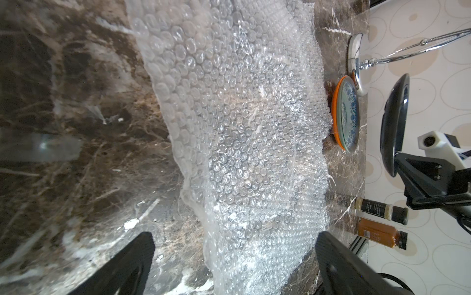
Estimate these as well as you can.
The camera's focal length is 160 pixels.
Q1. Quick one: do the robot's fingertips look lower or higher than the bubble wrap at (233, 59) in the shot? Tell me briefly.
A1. The robot's fingertips are lower in the shot.

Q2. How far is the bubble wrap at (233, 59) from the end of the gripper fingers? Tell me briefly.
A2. The fingertips are 0.159 meters from the bubble wrap at (233, 59).

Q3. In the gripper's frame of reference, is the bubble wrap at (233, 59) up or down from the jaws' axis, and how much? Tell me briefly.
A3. It's 0.087 meters up in the gripper's frame.

